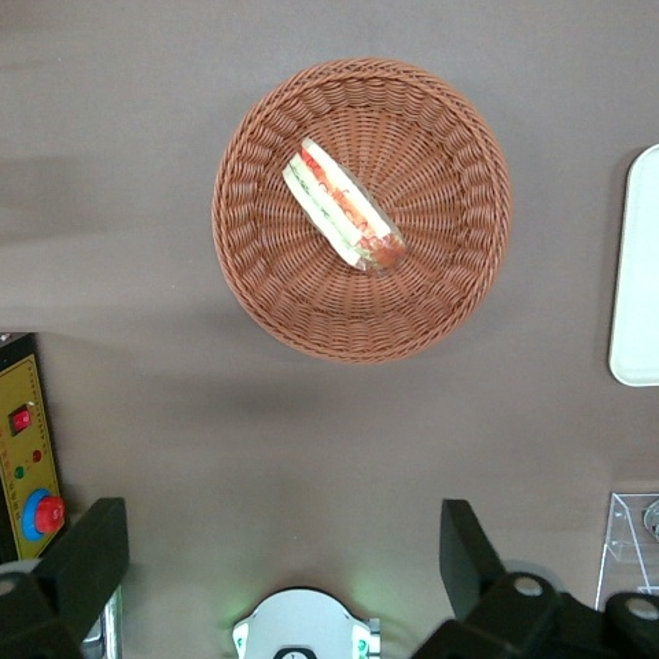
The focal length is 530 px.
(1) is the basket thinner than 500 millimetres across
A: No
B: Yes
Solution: B
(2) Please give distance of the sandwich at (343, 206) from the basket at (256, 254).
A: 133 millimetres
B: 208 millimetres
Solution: A
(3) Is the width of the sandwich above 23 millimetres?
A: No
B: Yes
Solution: B
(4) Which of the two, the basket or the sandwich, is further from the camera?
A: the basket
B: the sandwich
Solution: A
